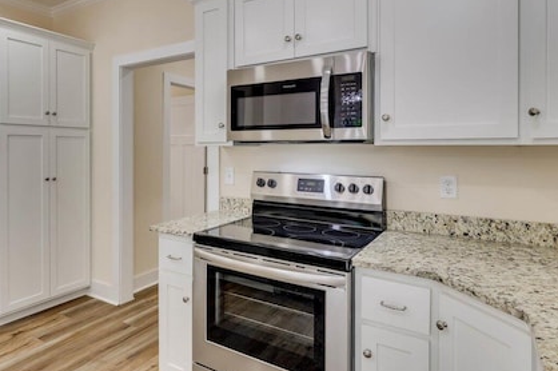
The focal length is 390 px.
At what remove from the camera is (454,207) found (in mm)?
2026

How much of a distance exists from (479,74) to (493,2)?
0.28 m

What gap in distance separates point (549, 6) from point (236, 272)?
1.60 m

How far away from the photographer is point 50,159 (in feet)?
9.85

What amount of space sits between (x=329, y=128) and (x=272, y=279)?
0.74 meters

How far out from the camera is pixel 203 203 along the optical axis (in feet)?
15.0

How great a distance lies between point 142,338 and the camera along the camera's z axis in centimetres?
277

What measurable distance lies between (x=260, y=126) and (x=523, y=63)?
1.13m

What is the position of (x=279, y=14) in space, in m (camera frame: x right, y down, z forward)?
(0.00, -0.91, 2.05)

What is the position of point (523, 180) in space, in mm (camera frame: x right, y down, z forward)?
(1052, -28, 1897)

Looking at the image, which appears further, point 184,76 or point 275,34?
point 184,76

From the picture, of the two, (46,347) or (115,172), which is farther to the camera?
(115,172)

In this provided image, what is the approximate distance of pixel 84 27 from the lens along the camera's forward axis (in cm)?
333

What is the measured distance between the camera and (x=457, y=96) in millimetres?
1728

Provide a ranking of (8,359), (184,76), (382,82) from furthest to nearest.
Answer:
(184,76), (8,359), (382,82)

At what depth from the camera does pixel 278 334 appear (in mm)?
1816

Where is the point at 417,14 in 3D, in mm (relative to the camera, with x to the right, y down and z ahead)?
(584, -745, 1762)

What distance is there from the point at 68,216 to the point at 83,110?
943mm

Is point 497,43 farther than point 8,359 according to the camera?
No

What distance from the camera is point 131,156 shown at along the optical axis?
329cm

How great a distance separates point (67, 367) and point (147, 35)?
7.93 feet

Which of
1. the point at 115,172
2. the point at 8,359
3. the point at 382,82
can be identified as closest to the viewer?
the point at 382,82

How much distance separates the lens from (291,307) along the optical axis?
1.76 meters
